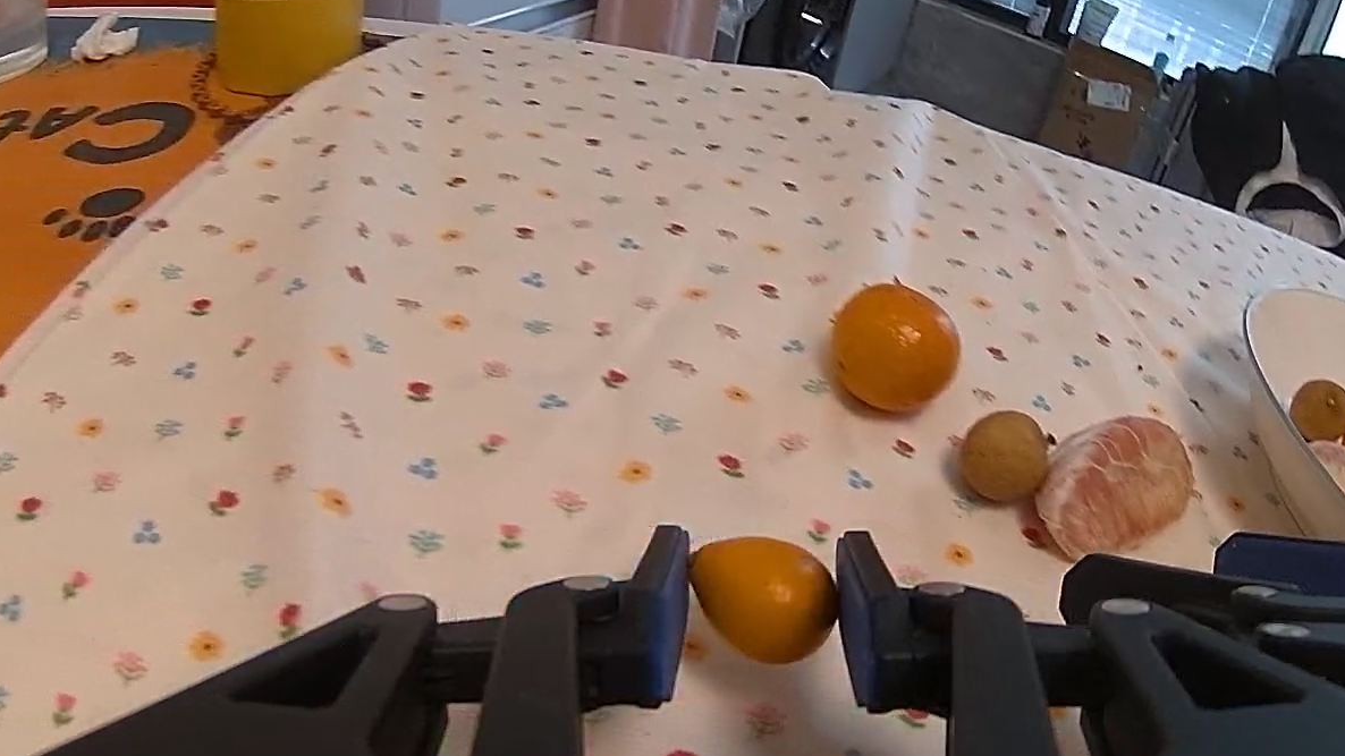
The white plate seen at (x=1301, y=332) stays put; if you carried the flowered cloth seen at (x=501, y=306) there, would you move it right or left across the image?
right
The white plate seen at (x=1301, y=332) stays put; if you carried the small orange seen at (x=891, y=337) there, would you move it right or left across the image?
right
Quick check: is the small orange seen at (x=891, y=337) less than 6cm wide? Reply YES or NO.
YES.
